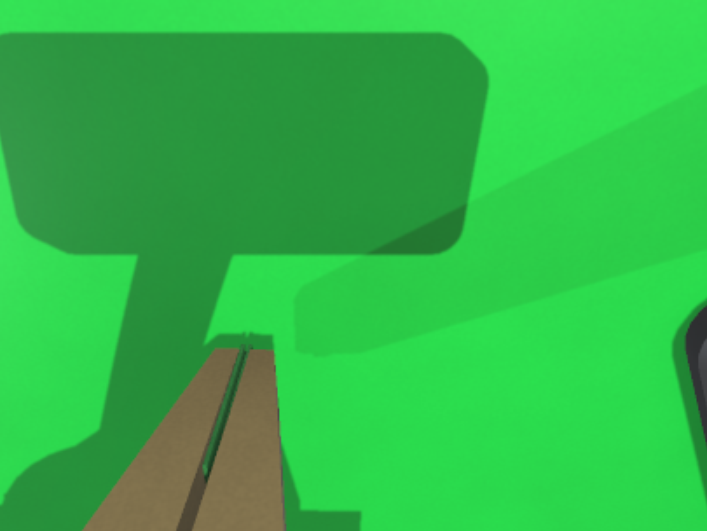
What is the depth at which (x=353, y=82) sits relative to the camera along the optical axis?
0.282ft

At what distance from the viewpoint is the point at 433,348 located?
0.11 metres

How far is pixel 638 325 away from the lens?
108mm

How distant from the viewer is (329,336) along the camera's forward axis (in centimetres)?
11.1

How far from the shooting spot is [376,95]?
8.7 centimetres

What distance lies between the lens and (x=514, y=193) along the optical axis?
95 mm

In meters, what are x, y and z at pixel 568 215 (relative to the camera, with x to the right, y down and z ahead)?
(0.035, -0.008, 0.097)

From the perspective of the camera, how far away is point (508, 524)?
0.14m

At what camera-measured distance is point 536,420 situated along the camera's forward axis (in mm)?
121

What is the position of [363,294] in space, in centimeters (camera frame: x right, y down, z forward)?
(0.2, 0.5, 10.6)

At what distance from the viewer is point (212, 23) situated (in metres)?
0.08

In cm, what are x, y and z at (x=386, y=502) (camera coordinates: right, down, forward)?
(0.7, 5.2, 13.5)
